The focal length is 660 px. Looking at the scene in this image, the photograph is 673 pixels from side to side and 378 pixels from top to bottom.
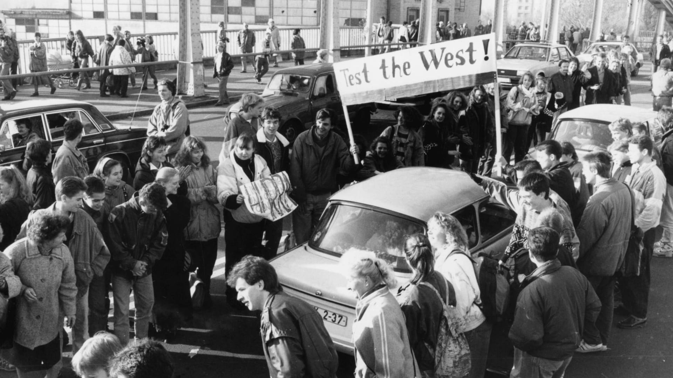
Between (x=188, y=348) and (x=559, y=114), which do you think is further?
(x=559, y=114)

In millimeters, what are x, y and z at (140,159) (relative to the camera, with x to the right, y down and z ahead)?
(-1988, -304, 6719)

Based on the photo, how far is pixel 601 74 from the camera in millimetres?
14961

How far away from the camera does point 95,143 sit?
9.38m

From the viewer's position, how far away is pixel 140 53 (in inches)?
904

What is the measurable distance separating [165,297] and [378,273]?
115 inches

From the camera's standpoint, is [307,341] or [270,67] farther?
[270,67]

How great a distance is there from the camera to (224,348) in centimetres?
601

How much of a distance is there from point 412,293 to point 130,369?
1869mm

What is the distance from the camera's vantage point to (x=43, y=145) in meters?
6.31

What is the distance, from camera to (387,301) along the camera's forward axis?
389 centimetres

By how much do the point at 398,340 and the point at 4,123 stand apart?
22.0ft

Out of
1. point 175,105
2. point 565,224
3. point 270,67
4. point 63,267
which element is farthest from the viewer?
point 270,67

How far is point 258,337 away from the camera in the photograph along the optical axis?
6.23 meters

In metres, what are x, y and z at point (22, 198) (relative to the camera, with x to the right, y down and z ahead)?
(-2.78, 0.09, 5.84)

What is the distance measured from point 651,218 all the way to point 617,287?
2.98 ft

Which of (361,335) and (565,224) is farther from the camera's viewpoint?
(565,224)

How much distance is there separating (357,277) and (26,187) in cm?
360

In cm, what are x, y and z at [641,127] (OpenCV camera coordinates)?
(373, -76, 809)

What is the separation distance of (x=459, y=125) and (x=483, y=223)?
4.49 m

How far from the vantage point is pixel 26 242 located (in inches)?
184

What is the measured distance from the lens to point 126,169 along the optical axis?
969cm

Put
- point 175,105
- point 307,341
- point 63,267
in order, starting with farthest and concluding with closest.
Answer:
point 175,105
point 63,267
point 307,341
